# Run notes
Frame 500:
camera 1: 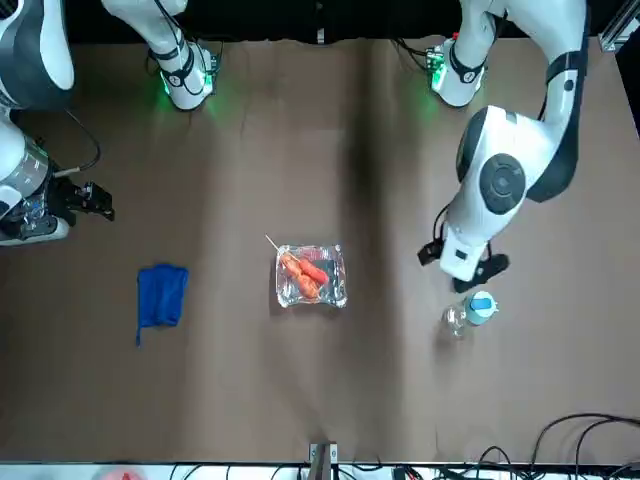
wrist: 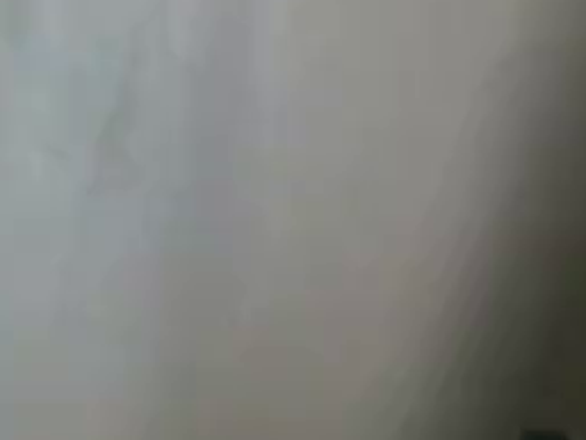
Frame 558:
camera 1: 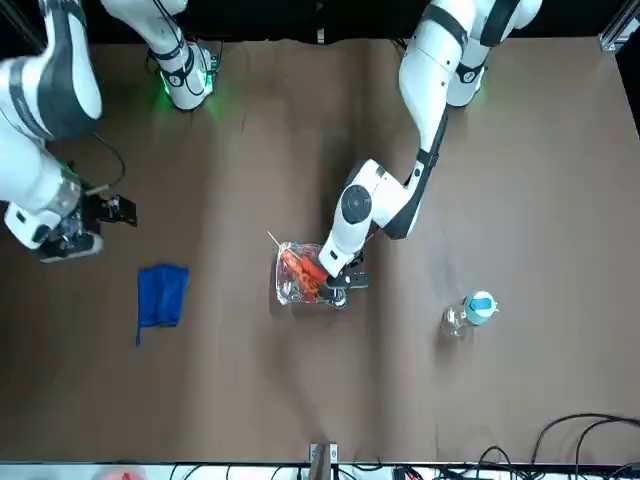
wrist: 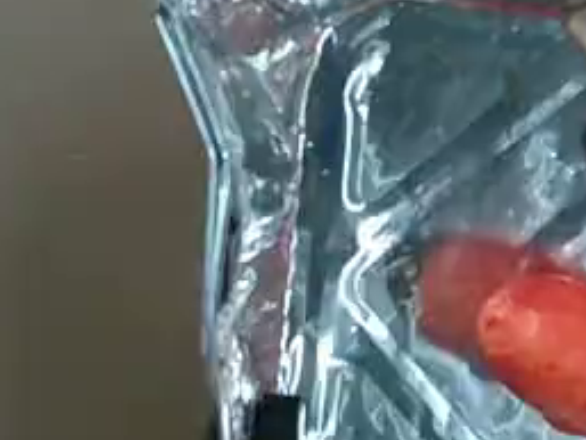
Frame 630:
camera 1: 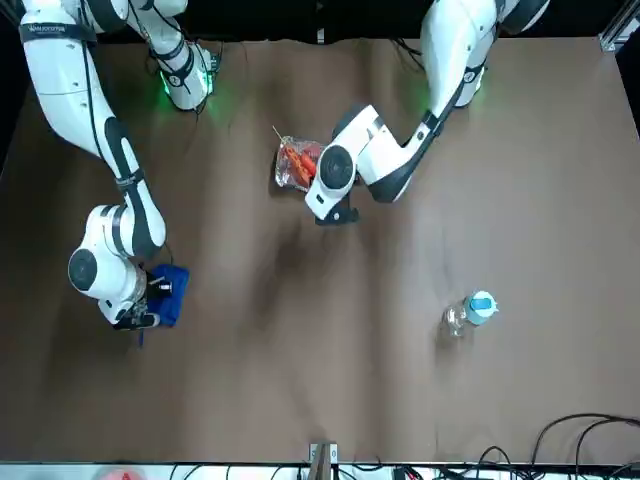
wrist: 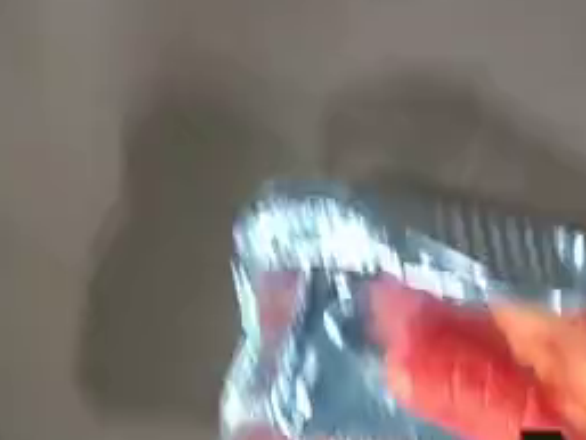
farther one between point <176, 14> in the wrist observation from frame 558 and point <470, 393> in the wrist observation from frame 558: Point <470, 393> in the wrist observation from frame 558
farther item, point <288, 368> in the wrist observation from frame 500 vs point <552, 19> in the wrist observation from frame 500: Point <288, 368> in the wrist observation from frame 500
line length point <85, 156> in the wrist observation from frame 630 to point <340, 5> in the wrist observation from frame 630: 9cm
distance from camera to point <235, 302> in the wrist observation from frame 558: 14cm
